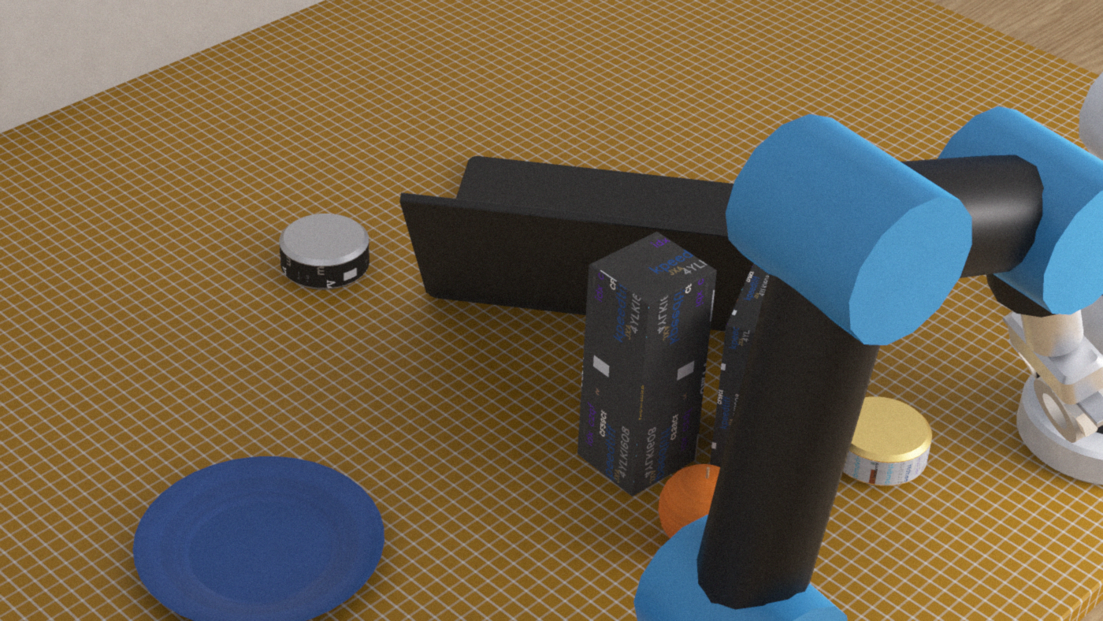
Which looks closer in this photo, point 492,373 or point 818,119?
point 818,119

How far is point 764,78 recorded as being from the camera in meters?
2.19

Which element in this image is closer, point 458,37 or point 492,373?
point 492,373

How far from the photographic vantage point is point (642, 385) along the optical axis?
1.55 metres

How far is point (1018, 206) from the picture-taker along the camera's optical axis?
125.9 centimetres

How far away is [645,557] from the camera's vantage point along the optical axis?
1569 millimetres

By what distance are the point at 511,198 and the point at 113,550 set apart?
0.59 m

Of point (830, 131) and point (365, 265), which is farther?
point (365, 265)

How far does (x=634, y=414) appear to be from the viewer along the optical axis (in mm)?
1576

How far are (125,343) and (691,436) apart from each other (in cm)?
52.5

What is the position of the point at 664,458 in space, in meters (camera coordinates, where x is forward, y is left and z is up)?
(1.630, -0.095, -0.124)

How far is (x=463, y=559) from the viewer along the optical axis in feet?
5.11

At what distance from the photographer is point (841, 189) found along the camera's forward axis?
1.16 metres

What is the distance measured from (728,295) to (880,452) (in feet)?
0.67

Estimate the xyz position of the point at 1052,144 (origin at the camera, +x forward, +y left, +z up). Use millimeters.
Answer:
(1308, -337, 112)

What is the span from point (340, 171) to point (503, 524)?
550mm

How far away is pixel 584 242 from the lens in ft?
5.44
